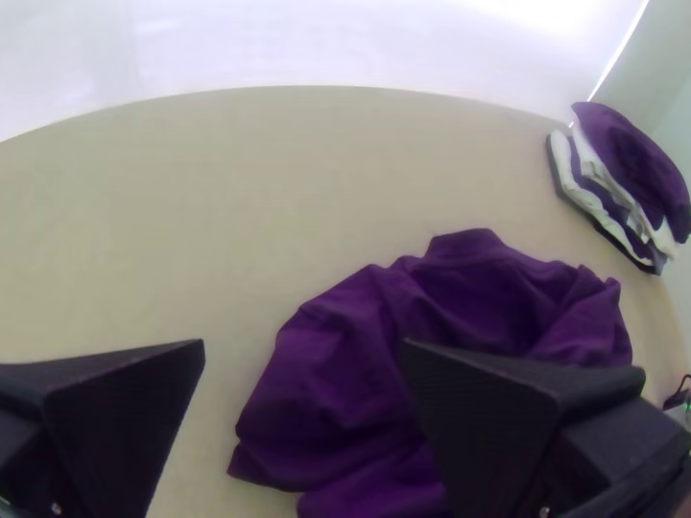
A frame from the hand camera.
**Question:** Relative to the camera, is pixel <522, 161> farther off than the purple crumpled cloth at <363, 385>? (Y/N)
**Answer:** Y

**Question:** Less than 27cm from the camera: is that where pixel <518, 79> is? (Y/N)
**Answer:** N

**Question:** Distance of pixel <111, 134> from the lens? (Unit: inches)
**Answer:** 11.8in

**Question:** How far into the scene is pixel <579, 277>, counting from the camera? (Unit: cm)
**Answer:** 16.7cm

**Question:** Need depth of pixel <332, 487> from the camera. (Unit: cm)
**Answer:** 16.1cm

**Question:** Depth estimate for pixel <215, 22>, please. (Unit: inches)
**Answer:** 14.9in

